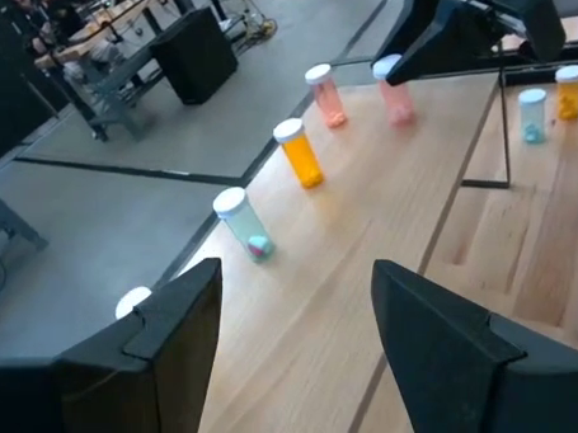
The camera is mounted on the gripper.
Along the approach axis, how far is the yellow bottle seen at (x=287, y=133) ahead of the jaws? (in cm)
I'd say 24.5 cm.
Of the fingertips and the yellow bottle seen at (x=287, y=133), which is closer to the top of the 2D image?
The yellow bottle seen at (x=287, y=133) is nearer the top of the 2D image than the fingertips.
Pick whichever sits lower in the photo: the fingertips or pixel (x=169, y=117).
In the photo, the fingertips appear lower than pixel (x=169, y=117).
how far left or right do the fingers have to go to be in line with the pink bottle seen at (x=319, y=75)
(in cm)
4.0 cm right, roughly.
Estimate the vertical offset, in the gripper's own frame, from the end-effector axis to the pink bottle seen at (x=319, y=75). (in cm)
You'd move 4.0 cm up.
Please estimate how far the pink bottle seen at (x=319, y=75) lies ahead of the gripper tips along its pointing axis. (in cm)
32.5 cm.
